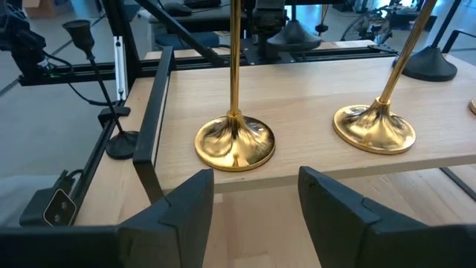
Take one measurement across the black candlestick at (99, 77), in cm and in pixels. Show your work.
True size ~ 21.6 cm
Edge pixels: (80, 20), (127, 158)
Size in the image = sqrt((127 - 80)**2 + (158 - 20)**2) = 146 px
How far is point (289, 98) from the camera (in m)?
0.27
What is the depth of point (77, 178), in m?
0.38
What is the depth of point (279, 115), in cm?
24.2
